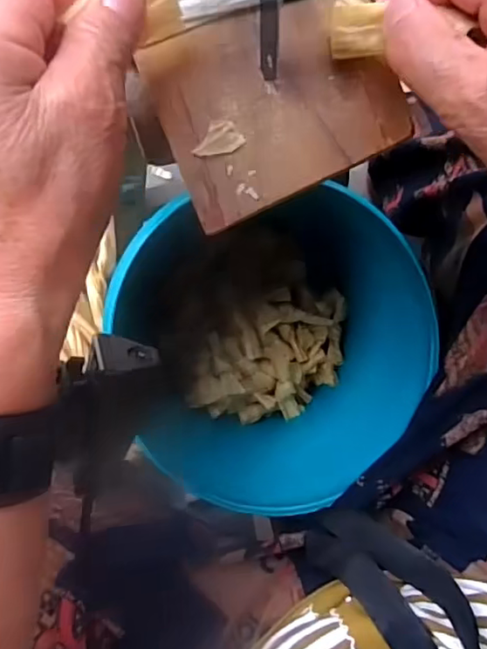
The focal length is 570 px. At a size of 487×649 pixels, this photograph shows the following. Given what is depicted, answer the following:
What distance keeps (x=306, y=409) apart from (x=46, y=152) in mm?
516

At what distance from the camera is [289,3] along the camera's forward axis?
23.9 centimetres

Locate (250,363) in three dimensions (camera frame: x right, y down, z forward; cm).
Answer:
(0.7, 4.2, 61.4)

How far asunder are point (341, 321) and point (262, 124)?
437 millimetres

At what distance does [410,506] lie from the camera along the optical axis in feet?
1.364

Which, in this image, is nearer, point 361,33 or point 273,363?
point 361,33

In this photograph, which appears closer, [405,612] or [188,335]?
[405,612]

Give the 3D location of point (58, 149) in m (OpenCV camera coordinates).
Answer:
(-0.057, -0.054, 0.175)

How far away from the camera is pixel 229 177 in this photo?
0.800ft

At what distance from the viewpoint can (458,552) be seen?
0.368 m

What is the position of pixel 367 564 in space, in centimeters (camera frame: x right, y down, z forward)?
(7.7, 14.9, 35.1)

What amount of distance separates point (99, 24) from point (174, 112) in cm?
5.2

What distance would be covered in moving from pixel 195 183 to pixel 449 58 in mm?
108

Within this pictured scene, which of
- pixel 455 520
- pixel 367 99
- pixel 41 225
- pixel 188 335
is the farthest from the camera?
pixel 188 335

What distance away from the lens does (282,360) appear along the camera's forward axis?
63.8 centimetres

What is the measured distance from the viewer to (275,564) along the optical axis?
1.378 ft

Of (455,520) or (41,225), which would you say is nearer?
(41,225)

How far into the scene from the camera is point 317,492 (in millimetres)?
465

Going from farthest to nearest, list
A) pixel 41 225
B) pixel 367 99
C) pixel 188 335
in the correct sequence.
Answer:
pixel 188 335, pixel 367 99, pixel 41 225

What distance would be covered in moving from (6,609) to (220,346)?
15.71 inches

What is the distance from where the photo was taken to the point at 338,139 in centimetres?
24.4

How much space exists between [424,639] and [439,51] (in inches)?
11.96

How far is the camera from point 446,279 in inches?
17.37
